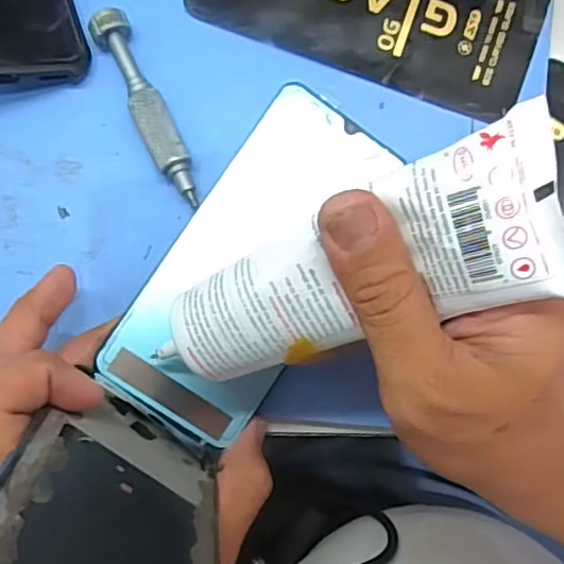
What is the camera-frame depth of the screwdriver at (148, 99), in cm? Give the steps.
Edge pixels: (101, 10), (196, 208)
True size across the view ≈ 9.8 cm
Apparent size = √((196 - 101)² + (208 - 10)²) = 220 px
Focal length ≈ 620 px
Depth = focal length × true size / apparent size = 620 × 9.8 / 220 = 27.6 cm
